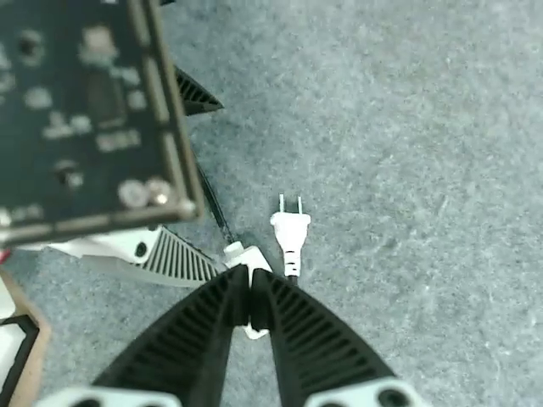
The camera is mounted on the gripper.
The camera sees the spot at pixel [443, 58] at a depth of 28.6 cm.
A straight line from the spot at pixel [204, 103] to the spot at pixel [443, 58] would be 19.6 cm long.
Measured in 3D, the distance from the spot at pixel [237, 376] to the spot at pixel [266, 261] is 7.0 cm.
